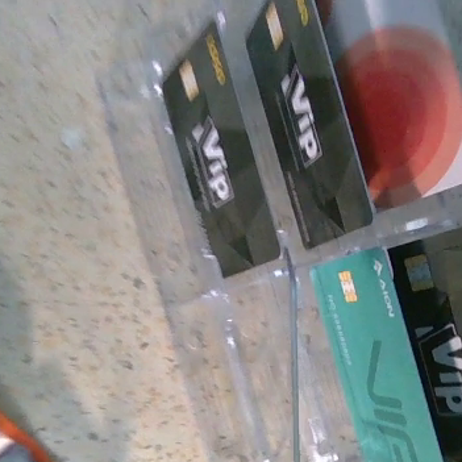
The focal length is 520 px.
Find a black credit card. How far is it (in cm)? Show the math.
Position in the image: (202, 102)
Edge pixels: (186, 52), (249, 267)
Size in the image = √((249 − 186)² + (267 − 52)²) = 224 px
Real size ≈ 8.3 cm
Distance from the camera = focal length × real size ÷ size in the image = 520 × 8.3 ÷ 224 = 19.3 cm
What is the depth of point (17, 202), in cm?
23.3
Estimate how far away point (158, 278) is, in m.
0.241
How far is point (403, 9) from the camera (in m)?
0.148
